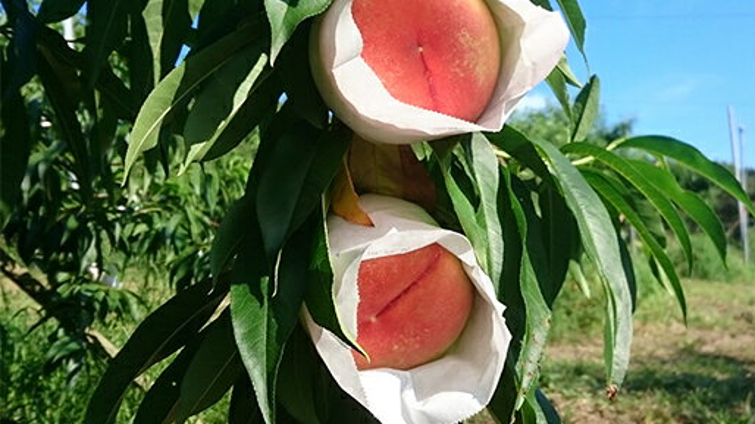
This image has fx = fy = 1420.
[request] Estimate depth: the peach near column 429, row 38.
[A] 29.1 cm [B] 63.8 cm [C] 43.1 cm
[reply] B
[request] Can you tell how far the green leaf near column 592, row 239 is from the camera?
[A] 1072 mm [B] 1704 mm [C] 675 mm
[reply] C
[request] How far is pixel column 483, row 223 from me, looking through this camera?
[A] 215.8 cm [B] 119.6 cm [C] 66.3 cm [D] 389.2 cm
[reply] C
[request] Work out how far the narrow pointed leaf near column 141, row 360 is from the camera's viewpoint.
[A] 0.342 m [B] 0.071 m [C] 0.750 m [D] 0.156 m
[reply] C
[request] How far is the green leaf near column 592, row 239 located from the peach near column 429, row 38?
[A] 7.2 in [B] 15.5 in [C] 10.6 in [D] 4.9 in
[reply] D
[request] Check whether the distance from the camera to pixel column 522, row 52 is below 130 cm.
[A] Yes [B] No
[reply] A
